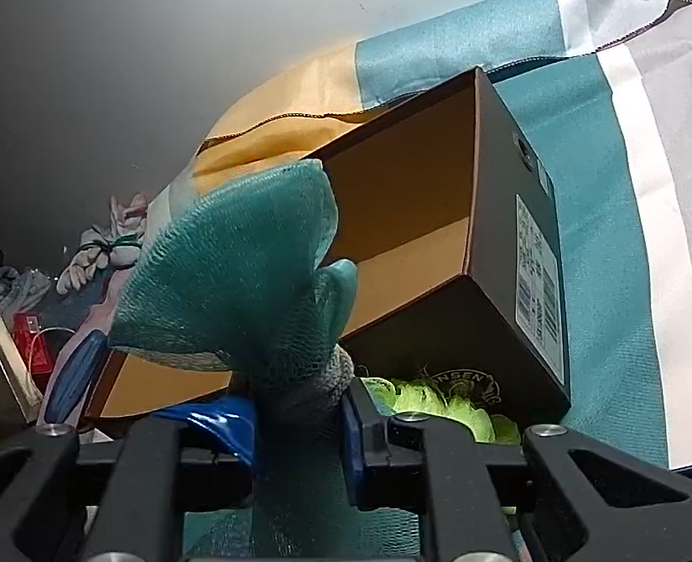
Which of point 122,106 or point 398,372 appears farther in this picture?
point 122,106

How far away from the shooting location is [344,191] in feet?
1.620

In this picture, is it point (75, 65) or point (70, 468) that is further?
point (75, 65)

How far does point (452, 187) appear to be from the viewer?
47.1 cm

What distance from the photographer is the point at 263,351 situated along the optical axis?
121 mm

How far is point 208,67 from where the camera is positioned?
2.465 ft

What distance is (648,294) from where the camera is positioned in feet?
1.060

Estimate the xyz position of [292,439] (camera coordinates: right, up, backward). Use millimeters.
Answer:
(-11, -33, -125)

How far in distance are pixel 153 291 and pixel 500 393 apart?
23.0 cm

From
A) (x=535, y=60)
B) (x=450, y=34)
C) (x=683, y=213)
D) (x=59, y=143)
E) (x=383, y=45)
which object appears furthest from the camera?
(x=59, y=143)

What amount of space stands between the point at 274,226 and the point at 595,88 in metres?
0.433

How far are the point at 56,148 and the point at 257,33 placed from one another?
45.2 centimetres

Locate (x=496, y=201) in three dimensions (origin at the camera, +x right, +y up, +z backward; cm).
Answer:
(7.9, 4.1, -31.9)

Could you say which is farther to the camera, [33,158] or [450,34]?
[33,158]

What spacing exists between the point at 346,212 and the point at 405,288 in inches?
3.23

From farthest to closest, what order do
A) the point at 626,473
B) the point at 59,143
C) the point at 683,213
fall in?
the point at 59,143 → the point at 683,213 → the point at 626,473

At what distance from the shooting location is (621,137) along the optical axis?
0.416 metres

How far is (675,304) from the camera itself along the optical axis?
0.305 metres

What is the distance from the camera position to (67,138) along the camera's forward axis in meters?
0.919

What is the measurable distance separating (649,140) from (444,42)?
269mm

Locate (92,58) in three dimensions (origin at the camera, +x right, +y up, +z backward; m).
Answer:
(-0.353, 0.309, -0.784)

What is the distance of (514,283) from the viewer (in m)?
0.301

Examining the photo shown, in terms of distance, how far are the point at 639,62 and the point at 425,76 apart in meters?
0.228
